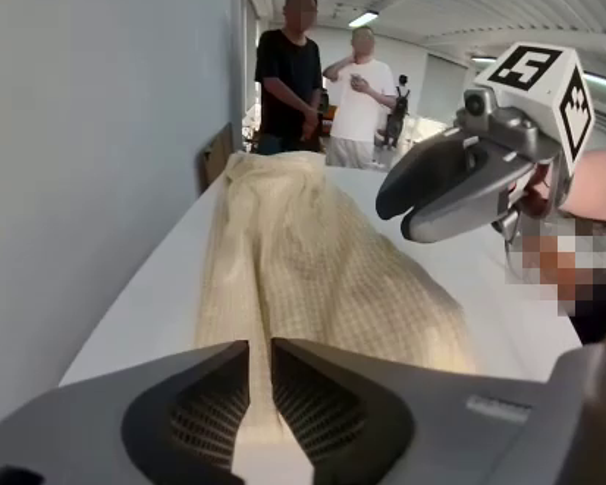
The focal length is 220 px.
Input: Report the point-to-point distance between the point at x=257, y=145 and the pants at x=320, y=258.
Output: 1376 mm
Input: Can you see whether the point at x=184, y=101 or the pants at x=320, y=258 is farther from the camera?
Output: the point at x=184, y=101
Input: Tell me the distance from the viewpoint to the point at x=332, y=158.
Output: 1926 mm
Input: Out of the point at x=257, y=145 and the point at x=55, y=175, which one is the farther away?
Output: the point at x=257, y=145
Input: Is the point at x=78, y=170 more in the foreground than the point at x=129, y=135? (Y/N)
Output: Y
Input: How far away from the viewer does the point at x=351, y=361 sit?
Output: 86 mm
